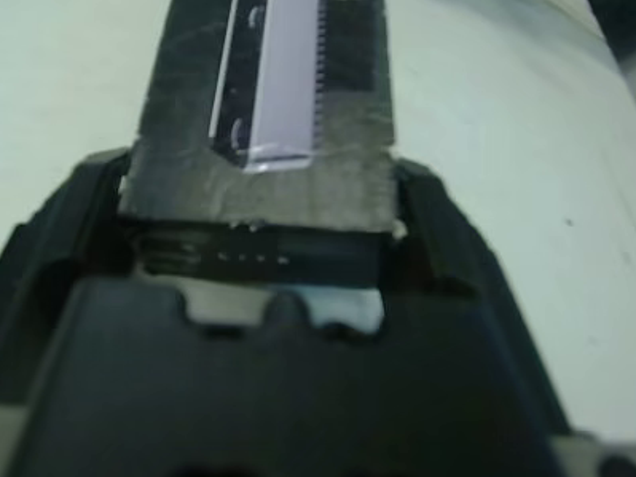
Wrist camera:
Input: So how far is the spot at pixel [624, 284] from the spot at pixel [141, 53] in inches?
Output: Around 8.8 in.
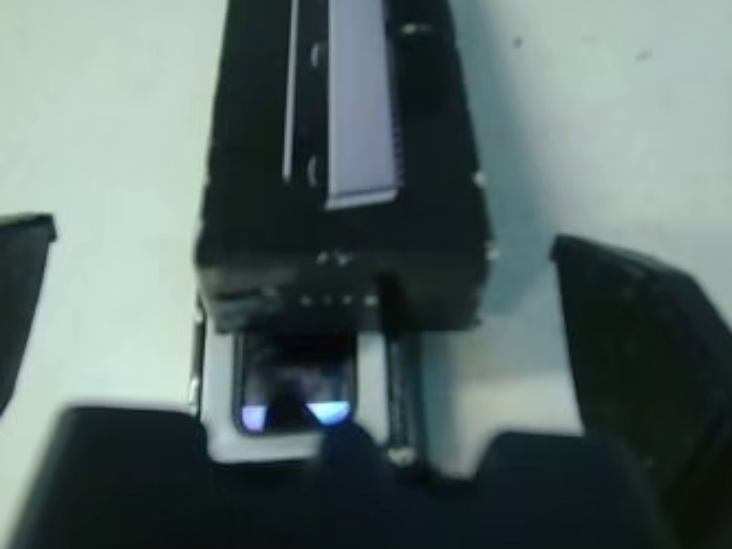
Input: So how far is the spot at pixel [67, 318] from the spot at pixel [14, 203] in inches?
Output: Around 2.4 in.
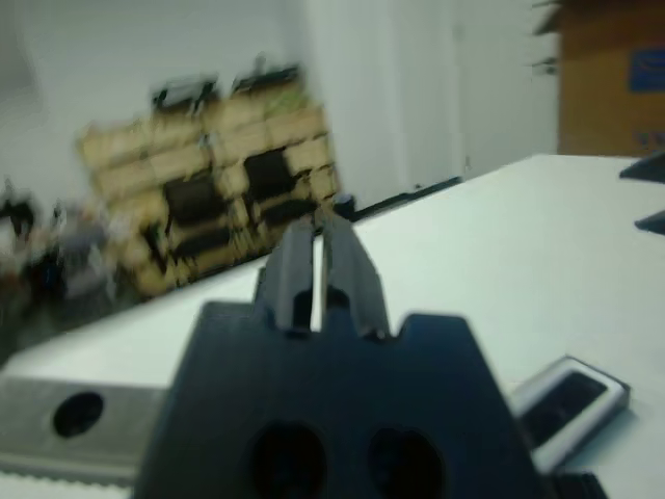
Input: So how far is the spot at pixel [92, 229] from the spot at pixel [74, 20] in inches?
Output: Around 63.4 in.
